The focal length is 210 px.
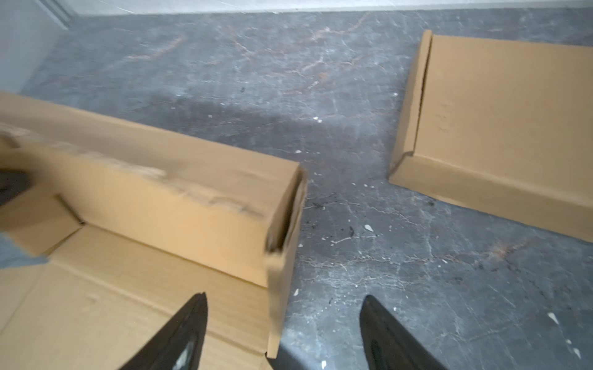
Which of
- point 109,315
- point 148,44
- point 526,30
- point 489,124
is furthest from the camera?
point 148,44

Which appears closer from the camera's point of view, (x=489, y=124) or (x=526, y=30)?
(x=489, y=124)

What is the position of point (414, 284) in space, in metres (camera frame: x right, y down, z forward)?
(0.130, 0.092, 0.205)

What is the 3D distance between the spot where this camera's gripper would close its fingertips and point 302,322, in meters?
0.14

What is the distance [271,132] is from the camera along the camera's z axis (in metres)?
0.29

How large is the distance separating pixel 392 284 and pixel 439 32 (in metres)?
0.34

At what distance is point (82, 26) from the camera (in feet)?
1.60

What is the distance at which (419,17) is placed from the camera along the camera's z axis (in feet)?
1.05

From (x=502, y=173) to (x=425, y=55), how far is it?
5.55 inches

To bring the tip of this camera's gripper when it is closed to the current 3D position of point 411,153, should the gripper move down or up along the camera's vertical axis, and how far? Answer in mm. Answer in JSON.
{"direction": "up", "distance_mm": 78}

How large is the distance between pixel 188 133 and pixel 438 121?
0.32 m

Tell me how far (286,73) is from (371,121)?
150mm

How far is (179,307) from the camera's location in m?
0.22

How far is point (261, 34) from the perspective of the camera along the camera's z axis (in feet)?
1.21

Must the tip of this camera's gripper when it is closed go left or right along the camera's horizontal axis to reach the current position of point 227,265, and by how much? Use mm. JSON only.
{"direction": "left", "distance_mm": 58}

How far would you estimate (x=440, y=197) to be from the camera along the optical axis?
22.2cm

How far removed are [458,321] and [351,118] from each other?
0.23 meters

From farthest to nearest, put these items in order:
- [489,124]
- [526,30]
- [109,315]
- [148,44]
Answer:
1. [148,44]
2. [526,30]
3. [109,315]
4. [489,124]

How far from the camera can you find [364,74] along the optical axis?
0.30 m

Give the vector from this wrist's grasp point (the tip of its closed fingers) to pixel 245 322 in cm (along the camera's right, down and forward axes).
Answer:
(-3.7, 7.9, 11.5)

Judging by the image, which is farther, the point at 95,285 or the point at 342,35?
the point at 342,35

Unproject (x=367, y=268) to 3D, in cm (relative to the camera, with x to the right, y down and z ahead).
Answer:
(8.8, 8.1, 21.6)

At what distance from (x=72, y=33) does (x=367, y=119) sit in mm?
687

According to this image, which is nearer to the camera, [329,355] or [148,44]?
[329,355]

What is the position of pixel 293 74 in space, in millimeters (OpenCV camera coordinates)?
(16, -162, 324)

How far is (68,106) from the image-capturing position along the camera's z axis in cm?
39.3

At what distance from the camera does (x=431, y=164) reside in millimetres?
192
